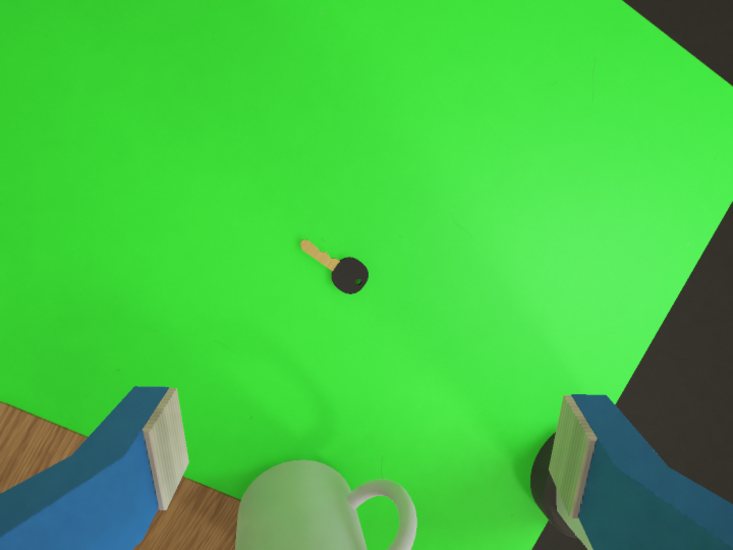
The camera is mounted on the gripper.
> how far the key @ <340, 269> from the point at <185, 316>
approximately 0.099 metres
> Is the point at <273, 94> at less than 0.42 metres from the camera? Answer yes or no.
yes
> Which is nearer in depth, the point at <685, 223> or the point at <265, 172>?
the point at <265, 172>
> Need to know if the point at <551, 548> is further from the camera than the point at <185, 316>. Answer yes or no.
yes
> Quick one: depth of the key @ <340, 269>?
approximately 0.311 metres
> Find the depth of the point at <307, 59>.
approximately 0.286 metres
